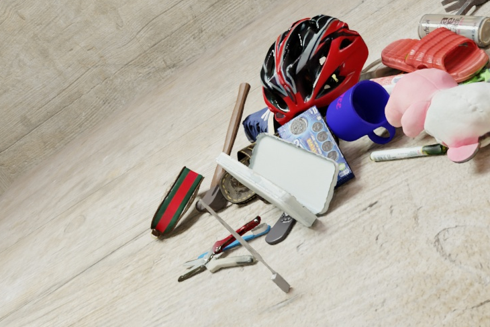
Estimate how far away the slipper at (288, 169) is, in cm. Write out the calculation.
Opposite edges: (250, 155), (335, 191)
Actual span parallel to the image plane ≈ 16.9 cm
Span in pixels = √((335 - 250)² + (191 - 155)²) = 92 px
Focal length ≈ 620 px
Depth = focal length · actual span / span in pixels = 620 · 16.9 / 92 = 113.9 cm
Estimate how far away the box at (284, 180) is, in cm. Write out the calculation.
Opposite edges: (220, 154), (316, 218)
Actual span parallel to the image plane ≈ 19.0 cm
Span in pixels = √((316 - 220)² + (218 - 154)²) = 115 px
Depth = focal length · actual span / span in pixels = 620 · 19.0 / 115 = 102.4 cm
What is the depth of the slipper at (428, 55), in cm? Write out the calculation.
Opposite edges: (390, 43), (487, 62)
Actual span parallel to the image plane ≈ 17.8 cm
Span in pixels = √((487 - 390)² + (62 - 43)²) = 99 px
Depth = focal length · actual span / span in pixels = 620 · 17.8 / 99 = 111.5 cm
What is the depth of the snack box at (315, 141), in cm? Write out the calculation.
Opposite edges: (295, 116), (338, 186)
Actual span parallel to the image plane ≈ 13.8 cm
Span in pixels = √((338 - 295)² + (186 - 116)²) = 82 px
Depth = focal length · actual span / span in pixels = 620 · 13.8 / 82 = 104.3 cm
